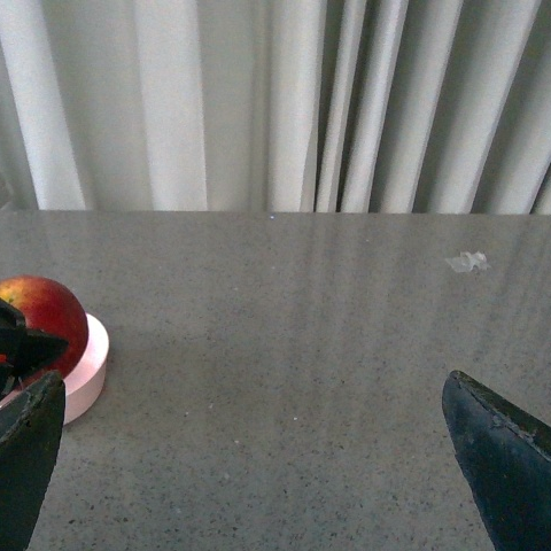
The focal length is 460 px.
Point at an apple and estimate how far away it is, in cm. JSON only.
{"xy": [37, 311], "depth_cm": 30.5}
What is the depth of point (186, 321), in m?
0.492
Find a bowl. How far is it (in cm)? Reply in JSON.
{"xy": [87, 367], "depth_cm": 38.1}
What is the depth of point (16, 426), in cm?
7.9
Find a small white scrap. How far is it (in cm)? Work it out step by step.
Location: (466, 263)
Edge pixels: (445, 262), (487, 262)
Apparent size = 487 − 445 = 42 px
Real size ≈ 5.5 cm
Depth = focal length × real size ÷ apparent size = 460 × 5.5 ÷ 42 = 60.2 cm
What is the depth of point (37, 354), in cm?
29.1
